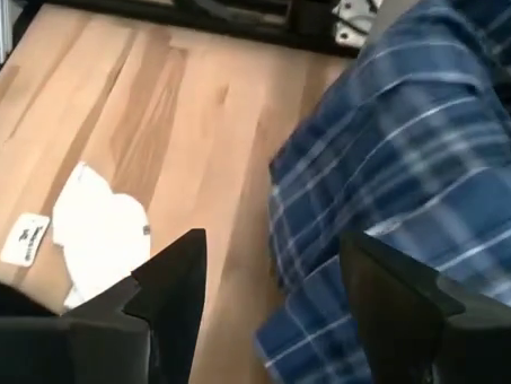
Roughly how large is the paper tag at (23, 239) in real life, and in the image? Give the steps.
Real size ≈ 4.9 cm
Endpoints: (14, 263), (34, 214)
Apparent size = √((34 - 14)² + (263 - 214)²) = 53 px
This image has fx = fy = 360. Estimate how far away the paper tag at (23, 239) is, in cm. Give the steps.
Distance = focal length × real size / apparent size = 360 × 4.9 / 53 = 33.3 cm
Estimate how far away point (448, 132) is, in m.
0.183
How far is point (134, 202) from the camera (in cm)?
36.1
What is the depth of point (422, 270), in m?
0.075
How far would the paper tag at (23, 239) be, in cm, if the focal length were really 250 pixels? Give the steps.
Distance = focal length × real size / apparent size = 250 × 4.9 / 53 = 23.1 cm
